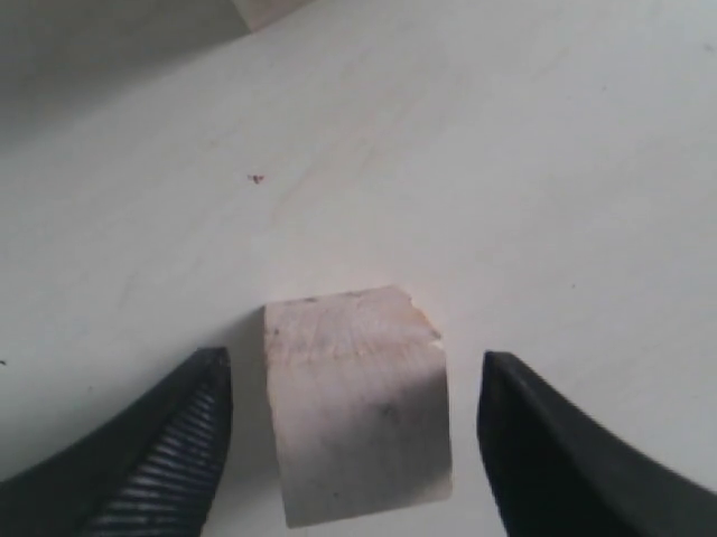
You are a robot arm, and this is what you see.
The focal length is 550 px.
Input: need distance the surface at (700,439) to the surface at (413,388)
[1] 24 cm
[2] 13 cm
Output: 2
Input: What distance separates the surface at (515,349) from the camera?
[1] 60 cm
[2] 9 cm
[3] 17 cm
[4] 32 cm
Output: 3
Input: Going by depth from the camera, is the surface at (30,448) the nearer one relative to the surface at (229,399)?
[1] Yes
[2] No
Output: 2
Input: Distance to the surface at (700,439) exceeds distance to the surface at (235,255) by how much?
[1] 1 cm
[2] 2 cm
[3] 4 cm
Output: 3
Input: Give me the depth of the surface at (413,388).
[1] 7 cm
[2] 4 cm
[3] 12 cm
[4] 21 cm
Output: 3
